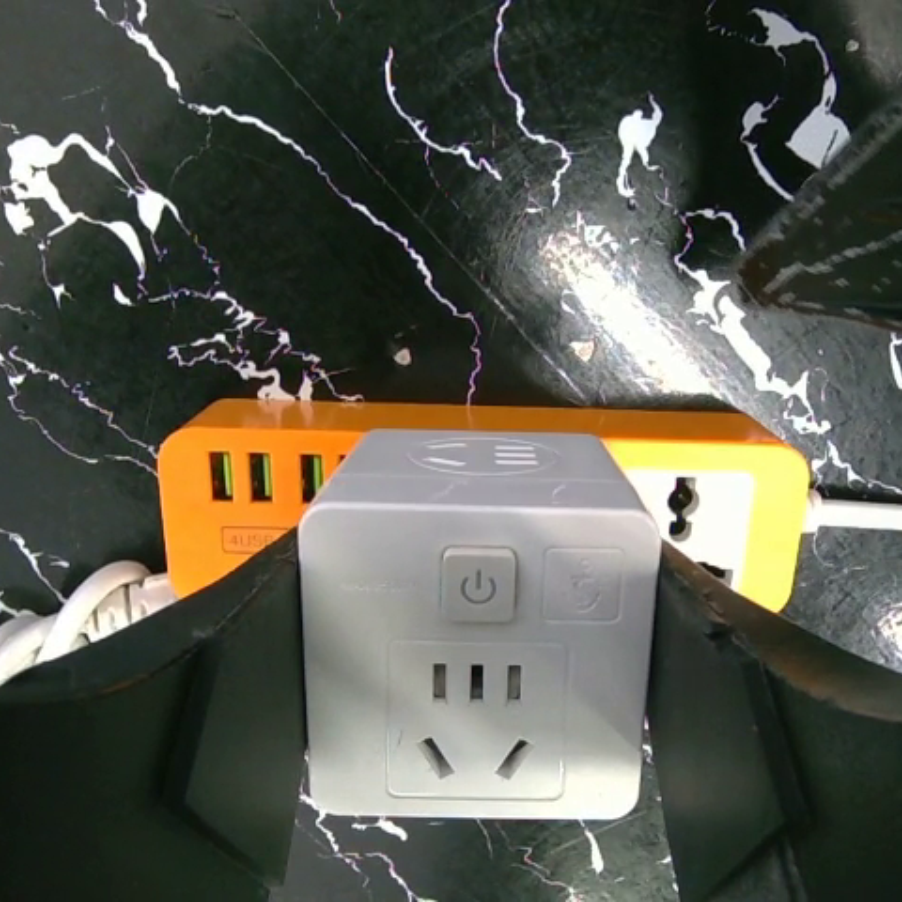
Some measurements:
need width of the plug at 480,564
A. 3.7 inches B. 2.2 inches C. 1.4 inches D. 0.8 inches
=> B
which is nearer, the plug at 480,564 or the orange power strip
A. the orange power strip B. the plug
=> B
